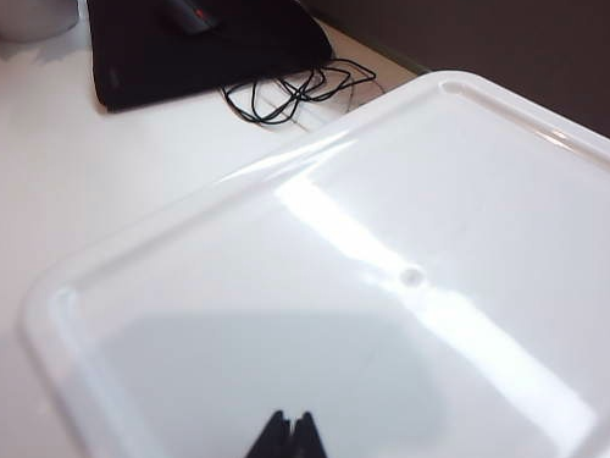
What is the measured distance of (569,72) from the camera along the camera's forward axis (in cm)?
46.7

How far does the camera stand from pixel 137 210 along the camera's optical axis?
0.543 metres

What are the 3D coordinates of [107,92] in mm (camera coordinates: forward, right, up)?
(665, -228, 159)

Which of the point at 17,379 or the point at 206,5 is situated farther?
the point at 206,5

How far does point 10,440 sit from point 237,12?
59.2 centimetres

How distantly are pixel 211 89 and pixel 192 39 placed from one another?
94 millimetres

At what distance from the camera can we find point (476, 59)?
556mm

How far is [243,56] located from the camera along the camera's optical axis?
692 mm

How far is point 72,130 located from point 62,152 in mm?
40

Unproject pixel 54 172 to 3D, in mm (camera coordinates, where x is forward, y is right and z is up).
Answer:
(595, -258, 58)

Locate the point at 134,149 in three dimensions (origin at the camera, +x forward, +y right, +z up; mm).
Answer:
(613, -182, 86)

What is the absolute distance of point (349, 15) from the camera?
0.708m

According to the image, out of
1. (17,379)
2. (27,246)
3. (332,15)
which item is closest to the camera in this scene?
(17,379)

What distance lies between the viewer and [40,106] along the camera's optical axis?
69.1cm

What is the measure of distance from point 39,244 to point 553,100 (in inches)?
19.13

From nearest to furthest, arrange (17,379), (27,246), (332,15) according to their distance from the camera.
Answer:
(17,379) < (27,246) < (332,15)

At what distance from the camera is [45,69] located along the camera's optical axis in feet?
2.480

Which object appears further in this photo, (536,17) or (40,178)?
(40,178)

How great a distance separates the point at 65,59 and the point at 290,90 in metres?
0.328

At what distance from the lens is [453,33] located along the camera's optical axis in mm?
566

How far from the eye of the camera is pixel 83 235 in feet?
1.722

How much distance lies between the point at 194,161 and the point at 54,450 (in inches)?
11.84

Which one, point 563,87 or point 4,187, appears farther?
point 4,187
